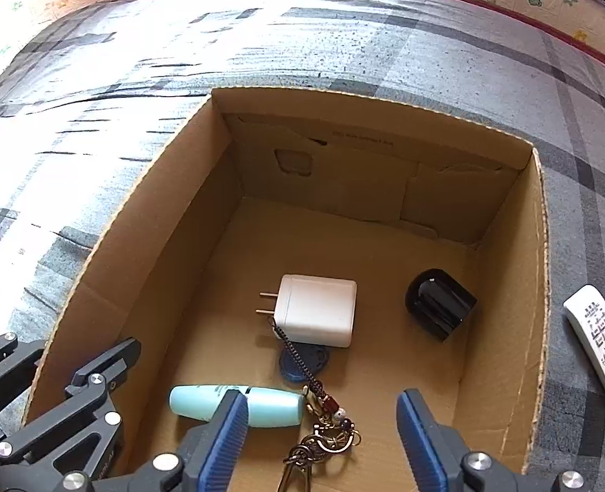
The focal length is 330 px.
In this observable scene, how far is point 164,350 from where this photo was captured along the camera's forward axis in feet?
0.74

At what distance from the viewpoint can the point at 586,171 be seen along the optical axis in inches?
11.87

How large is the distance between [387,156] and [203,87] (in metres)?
0.34

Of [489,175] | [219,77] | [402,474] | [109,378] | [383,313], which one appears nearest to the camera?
[109,378]

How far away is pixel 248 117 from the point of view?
8.84 inches

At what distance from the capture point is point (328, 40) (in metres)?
0.47

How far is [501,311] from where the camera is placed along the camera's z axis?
164mm

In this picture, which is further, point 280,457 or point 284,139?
point 284,139

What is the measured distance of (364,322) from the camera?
0.23m

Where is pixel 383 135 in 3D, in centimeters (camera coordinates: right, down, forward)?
(5.0, -7.2, 20.1)

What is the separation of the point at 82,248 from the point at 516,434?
0.38 metres

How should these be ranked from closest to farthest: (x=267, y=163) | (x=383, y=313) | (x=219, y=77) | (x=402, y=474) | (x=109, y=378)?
(x=109, y=378) → (x=402, y=474) → (x=383, y=313) → (x=267, y=163) → (x=219, y=77)

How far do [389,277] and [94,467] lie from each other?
0.22 m

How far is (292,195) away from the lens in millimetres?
281

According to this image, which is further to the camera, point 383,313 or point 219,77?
point 219,77

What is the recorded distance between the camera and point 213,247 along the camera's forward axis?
10.63 inches

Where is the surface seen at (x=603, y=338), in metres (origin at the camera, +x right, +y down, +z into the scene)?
(0.248, 0.061, 0.184)

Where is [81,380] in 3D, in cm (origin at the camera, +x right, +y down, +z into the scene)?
(-11.0, 5.9, 12.7)

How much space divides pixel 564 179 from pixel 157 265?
16.17 inches

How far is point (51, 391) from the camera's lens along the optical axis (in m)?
0.12

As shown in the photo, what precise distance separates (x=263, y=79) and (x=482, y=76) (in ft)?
1.04

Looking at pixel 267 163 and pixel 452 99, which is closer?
pixel 267 163

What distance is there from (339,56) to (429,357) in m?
0.43
